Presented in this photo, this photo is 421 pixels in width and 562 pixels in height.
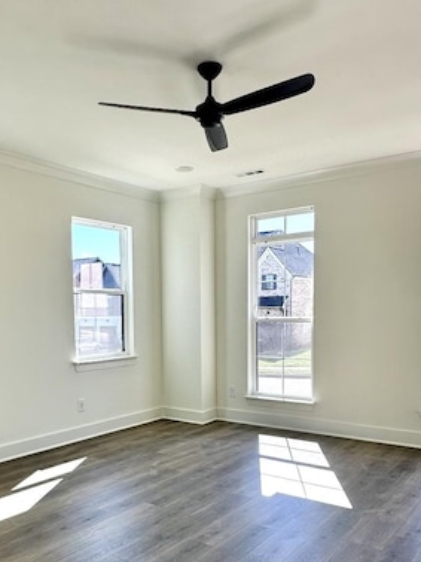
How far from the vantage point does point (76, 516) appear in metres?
3.25

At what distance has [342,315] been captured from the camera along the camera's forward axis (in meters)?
5.57

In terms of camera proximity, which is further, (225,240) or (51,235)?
(225,240)

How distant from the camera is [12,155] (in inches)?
188

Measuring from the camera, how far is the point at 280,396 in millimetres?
5928

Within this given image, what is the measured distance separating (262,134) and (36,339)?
2731mm

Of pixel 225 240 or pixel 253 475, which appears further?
pixel 225 240

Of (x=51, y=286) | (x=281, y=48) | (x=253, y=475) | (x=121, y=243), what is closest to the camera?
(x=281, y=48)

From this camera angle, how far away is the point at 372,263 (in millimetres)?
5435

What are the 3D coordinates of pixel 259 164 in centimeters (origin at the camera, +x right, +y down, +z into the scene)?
(45, -108, 542)

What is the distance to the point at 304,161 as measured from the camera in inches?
212

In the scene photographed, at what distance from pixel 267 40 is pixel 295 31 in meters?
0.15

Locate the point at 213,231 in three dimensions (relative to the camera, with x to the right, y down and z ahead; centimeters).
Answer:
(1, -53, 641)

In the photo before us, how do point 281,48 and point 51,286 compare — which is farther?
point 51,286

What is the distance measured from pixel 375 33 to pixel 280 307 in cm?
341

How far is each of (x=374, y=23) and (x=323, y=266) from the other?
3.05 metres

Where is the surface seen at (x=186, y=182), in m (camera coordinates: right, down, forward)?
(-0.29, -1.04, 6.04)

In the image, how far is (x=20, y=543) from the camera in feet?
9.29

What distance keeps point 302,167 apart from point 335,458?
2.89 meters

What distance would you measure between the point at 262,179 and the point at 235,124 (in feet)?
6.07

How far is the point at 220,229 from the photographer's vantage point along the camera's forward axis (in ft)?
21.0

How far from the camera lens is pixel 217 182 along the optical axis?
607 centimetres

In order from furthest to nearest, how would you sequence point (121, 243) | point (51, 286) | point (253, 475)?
point (121, 243), point (51, 286), point (253, 475)
